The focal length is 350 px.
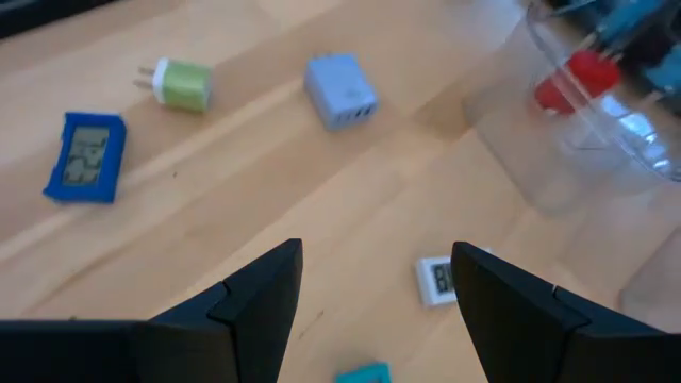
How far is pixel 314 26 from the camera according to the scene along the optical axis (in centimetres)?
34.2

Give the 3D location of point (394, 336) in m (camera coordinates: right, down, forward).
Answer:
(0.036, 0.103, 0.248)

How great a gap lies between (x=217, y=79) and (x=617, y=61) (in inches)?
19.09

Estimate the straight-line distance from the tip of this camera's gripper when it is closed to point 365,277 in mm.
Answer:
156

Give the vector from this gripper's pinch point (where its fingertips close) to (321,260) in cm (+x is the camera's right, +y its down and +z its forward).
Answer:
(-2.6, 2.9, 14.7)

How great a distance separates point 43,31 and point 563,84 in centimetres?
39.9

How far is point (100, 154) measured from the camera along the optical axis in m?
0.234

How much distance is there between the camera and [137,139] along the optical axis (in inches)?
10.07

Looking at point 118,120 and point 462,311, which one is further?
point 118,120

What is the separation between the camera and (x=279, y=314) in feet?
0.270

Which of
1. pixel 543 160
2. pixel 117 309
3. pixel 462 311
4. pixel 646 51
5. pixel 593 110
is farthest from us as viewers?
pixel 646 51

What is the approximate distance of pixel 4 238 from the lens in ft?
0.696

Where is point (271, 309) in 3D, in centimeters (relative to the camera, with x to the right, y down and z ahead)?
(-1.6, 2.5, 7.7)

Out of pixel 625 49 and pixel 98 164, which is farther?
pixel 625 49

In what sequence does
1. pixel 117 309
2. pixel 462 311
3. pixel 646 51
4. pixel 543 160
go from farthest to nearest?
pixel 646 51 → pixel 543 160 → pixel 117 309 → pixel 462 311

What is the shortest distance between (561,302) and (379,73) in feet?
1.006

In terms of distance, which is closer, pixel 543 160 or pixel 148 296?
pixel 148 296

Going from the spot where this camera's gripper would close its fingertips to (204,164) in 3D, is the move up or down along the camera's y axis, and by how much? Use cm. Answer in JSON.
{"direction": "up", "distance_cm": 4.2}

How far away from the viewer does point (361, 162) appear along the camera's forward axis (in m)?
0.297

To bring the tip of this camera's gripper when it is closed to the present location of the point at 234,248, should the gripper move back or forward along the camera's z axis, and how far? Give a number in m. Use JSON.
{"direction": "forward", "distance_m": 0.134}

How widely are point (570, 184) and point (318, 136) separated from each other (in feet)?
0.707

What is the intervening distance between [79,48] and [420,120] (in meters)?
0.294

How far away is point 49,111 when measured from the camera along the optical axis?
24.7 centimetres

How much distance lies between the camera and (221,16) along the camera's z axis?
0.318 metres

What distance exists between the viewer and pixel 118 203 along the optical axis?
9.28 inches

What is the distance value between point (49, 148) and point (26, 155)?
0.045ft

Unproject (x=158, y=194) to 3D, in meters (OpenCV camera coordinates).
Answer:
(-0.133, -0.001, 0.245)
